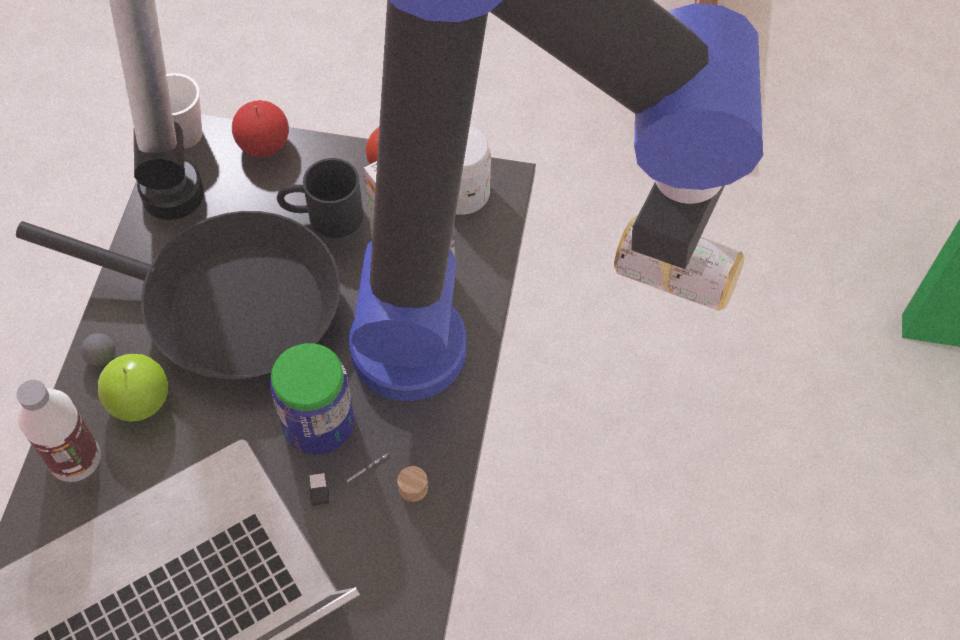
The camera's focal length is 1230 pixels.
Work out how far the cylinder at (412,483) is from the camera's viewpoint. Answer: 1.38 m
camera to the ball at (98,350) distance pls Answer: 1.45 m
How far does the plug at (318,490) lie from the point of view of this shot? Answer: 1.39 m
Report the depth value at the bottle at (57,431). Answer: 1.31 m
